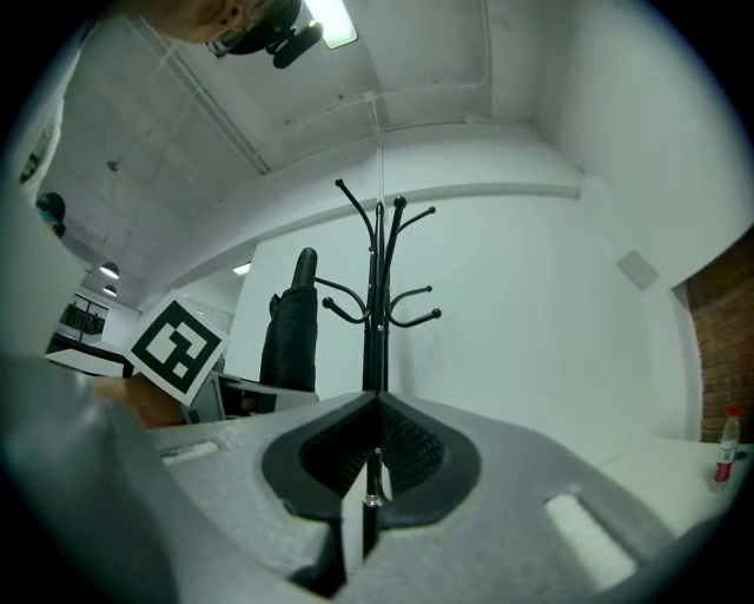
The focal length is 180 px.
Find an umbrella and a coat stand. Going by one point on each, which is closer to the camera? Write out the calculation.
Umbrella: pixel (292, 326), depth ≈ 19.8 cm
Coat stand: pixel (378, 294), depth ≈ 39.8 cm
Comparison: 19.8 < 39.8
Answer: umbrella
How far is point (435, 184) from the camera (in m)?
0.923
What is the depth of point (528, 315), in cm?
57.9
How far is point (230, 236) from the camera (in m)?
1.522
